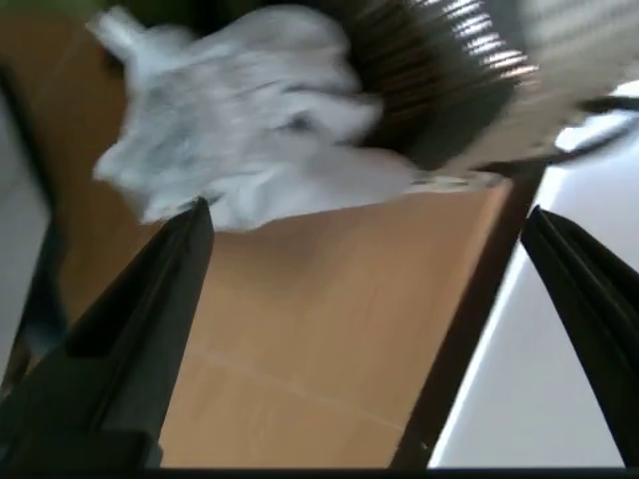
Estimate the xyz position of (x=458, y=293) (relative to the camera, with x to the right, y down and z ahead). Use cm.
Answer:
(28.0, 10.8, 85.8)

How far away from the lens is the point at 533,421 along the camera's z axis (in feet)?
2.387

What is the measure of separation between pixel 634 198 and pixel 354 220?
510 millimetres

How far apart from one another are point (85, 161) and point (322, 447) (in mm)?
607

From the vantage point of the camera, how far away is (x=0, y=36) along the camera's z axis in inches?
22.38

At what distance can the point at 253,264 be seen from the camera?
0.704m

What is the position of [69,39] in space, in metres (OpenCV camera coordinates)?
(-0.335, -0.270, 0.593)

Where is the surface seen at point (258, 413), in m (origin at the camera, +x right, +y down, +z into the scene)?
(-0.100, 0.291, 0.730)

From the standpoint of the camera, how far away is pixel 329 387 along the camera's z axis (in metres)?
0.770

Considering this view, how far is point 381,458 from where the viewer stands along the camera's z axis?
822 millimetres

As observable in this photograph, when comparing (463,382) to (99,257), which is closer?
(99,257)

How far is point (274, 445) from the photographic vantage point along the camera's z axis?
29.29 inches

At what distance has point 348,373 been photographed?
780 millimetres

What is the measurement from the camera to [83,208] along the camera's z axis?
61.3cm

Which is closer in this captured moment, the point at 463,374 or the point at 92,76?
the point at 92,76

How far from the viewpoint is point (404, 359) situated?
81.9 cm

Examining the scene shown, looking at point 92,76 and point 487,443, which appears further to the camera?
point 487,443

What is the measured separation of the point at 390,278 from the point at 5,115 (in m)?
0.625

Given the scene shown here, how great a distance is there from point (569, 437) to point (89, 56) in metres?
0.905

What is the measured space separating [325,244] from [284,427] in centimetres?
32.4

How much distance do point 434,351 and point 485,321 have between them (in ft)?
0.434
